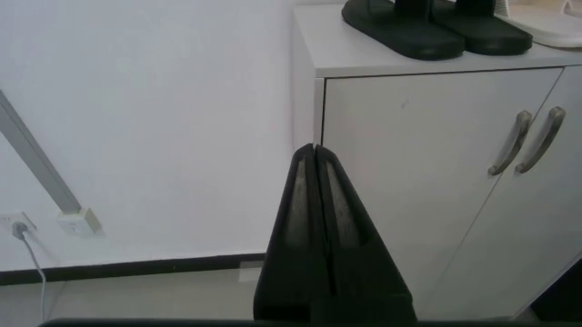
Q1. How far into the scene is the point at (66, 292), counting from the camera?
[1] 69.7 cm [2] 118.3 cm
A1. 1

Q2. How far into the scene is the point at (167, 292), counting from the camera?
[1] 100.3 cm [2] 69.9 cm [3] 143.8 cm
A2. 2

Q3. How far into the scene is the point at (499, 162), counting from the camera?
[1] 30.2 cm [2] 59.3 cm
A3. 1

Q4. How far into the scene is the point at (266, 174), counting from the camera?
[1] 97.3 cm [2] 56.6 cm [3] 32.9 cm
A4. 2

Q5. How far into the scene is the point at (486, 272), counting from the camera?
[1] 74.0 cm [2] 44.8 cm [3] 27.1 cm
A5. 2

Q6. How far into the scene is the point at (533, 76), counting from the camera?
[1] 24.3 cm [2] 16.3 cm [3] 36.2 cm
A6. 1

